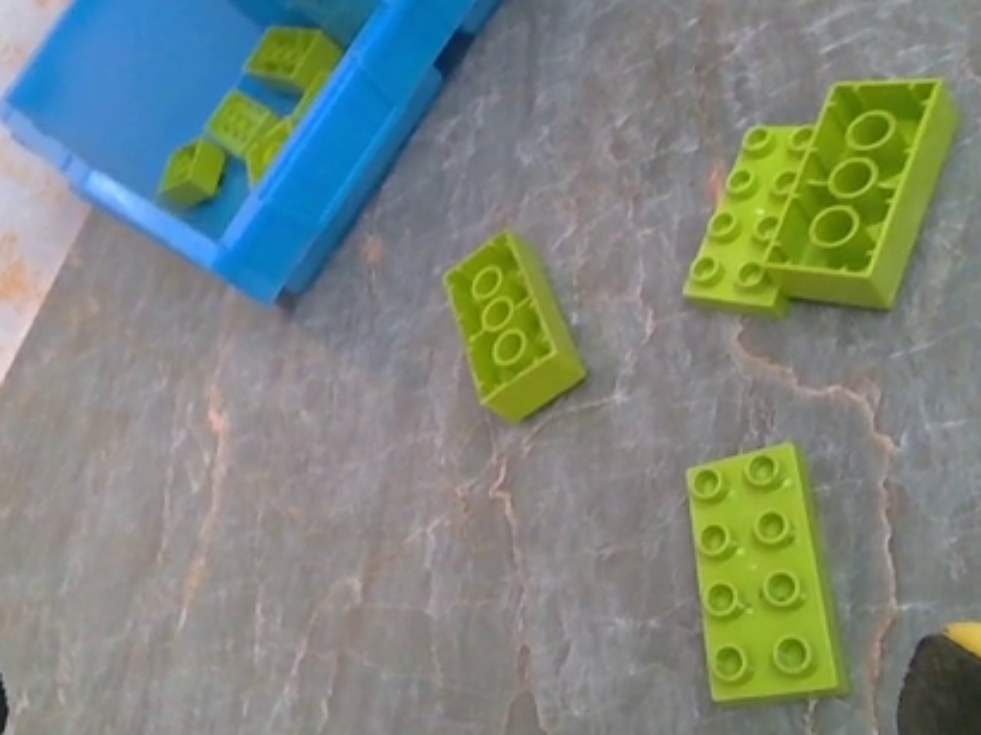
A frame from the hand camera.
Query: Does the hand's line of travel pass the lime green lego seen at <769, 619> at a distance of 5 centimetres or less?
Result: No
Query: If we only count the gripper's forward direction, how far is the lime green lego seen at <769, 619> from the fingertips?
Result: About 11.0 centimetres
